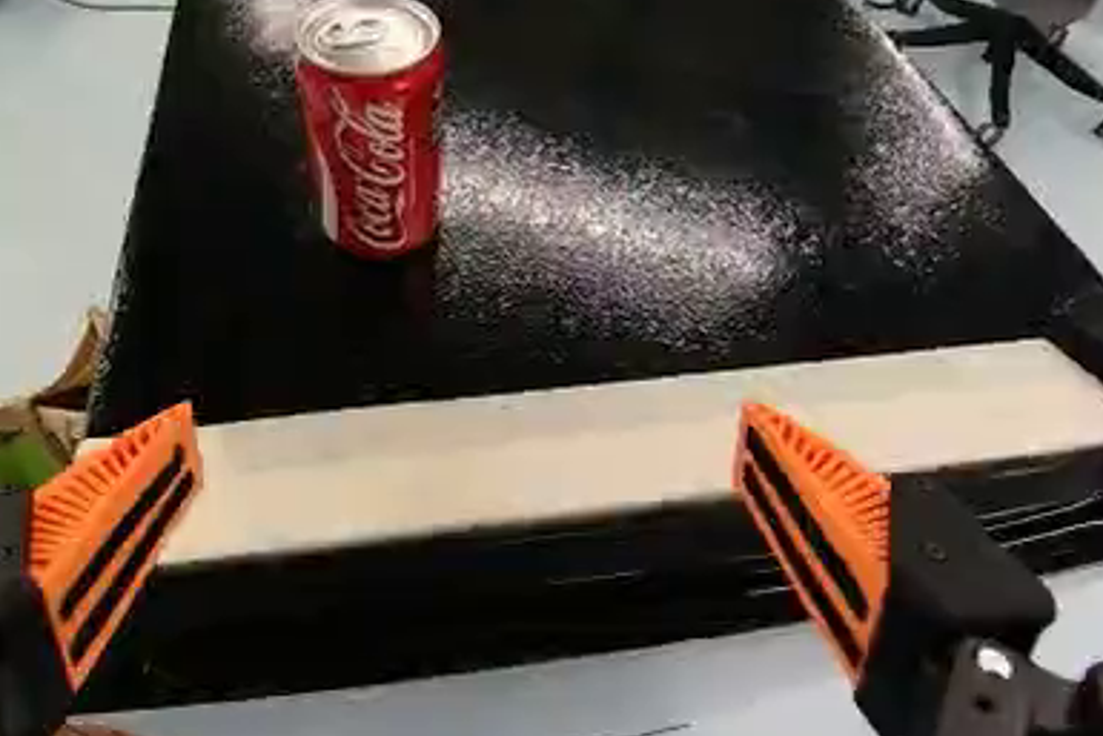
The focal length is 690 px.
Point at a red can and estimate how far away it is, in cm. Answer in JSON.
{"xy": [371, 55], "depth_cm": 26.1}
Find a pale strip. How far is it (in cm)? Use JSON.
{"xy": [333, 479], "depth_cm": 25.4}
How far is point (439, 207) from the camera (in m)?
0.34
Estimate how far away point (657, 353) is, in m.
0.30
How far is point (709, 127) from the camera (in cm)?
39.5
